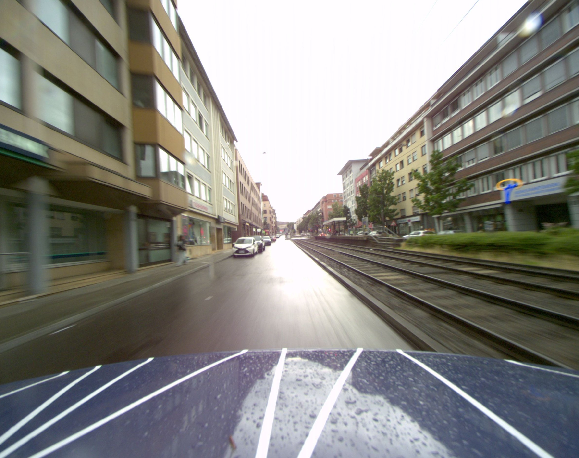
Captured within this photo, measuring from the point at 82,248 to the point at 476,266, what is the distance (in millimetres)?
15386

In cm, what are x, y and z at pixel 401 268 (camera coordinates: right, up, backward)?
(480, -171, -963)

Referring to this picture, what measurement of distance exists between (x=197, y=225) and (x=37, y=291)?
1248 cm

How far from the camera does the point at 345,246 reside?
25.8m

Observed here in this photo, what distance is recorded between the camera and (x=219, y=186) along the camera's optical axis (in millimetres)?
21997

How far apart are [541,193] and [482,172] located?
19.8 feet

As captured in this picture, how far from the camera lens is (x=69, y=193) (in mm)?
6145

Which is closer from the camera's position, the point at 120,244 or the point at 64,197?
the point at 64,197

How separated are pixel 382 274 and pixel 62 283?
11118 millimetres

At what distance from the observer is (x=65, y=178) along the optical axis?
5.96 metres

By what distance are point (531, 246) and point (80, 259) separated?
16.2m

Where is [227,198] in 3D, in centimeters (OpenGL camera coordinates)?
(-720, 343, -2563)

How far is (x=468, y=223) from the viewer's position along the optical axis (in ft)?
81.4

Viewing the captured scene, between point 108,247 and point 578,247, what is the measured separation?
16154mm

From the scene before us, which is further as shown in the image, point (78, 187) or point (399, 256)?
point (399, 256)

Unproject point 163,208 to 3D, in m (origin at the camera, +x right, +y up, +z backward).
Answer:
(-6.06, 0.95, -10.55)

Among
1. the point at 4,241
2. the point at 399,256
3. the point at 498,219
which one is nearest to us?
the point at 4,241

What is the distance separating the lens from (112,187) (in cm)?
703

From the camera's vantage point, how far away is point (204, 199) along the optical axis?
18.7 m

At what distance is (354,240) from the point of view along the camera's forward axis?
90.3 feet

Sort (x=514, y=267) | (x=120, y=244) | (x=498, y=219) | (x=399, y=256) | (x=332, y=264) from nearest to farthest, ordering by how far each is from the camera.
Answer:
(x=514, y=267), (x=120, y=244), (x=332, y=264), (x=399, y=256), (x=498, y=219)

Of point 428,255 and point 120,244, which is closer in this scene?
point 120,244

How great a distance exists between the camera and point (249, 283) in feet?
25.1
